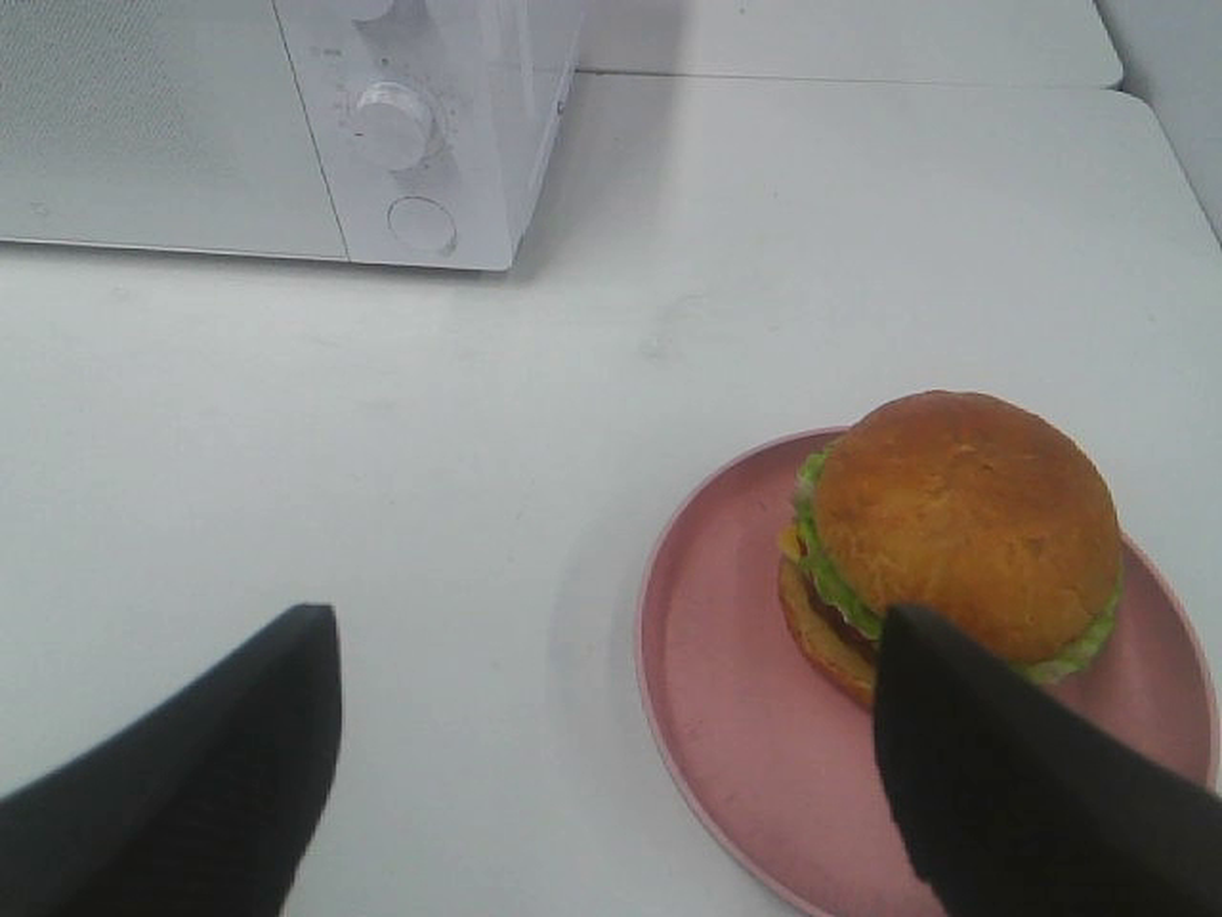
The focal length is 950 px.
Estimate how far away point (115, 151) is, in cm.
49.9
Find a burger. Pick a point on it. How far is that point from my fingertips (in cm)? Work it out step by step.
Where the fingertips would meet: pixel (613, 670), depth ≈ 12.0 cm
Burger: pixel (955, 526), depth ≈ 29.6 cm
Forward = object depth - fingertip depth = 29.6 - 12.0 = 17.6 cm
Right of the fingertips ≈ 10.6 cm
Down from the fingertips ≈ 0.1 cm
Straight-line distance = √(forward² + right² + down²) = √(17.6² + 10.6² + 0.1²) = 20.5 cm
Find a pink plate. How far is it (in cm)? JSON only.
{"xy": [726, 709], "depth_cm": 36.3}
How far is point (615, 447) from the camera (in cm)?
45.7
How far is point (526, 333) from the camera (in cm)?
51.5
